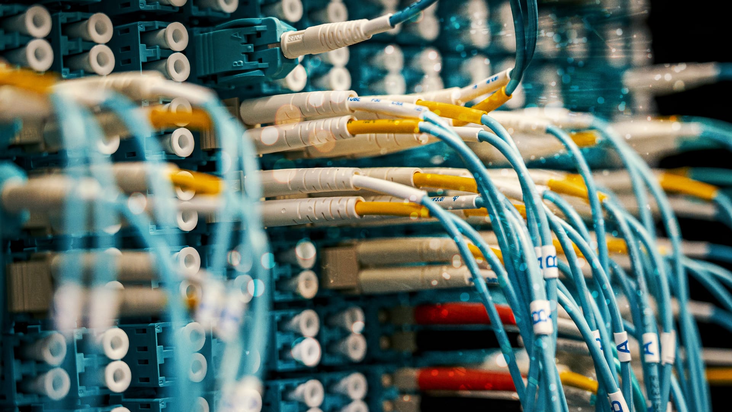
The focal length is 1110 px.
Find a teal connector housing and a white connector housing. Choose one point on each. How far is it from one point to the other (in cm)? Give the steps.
Teal connector housing: at (240, 53), depth ~ 31.2 cm
White connector housing: at (330, 36), depth ~ 31.1 cm
Gap across the image ~ 2.6 cm
Depth gap = 31.2 - 31.1 = 0.1 cm
Distance = sqrt(gap across the image**2 + depth gap**2) = sqrt(2.6**2 + 0.1**2) = 2.6 cm
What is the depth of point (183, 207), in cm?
30.2
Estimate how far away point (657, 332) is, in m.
0.348
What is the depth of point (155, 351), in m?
0.293
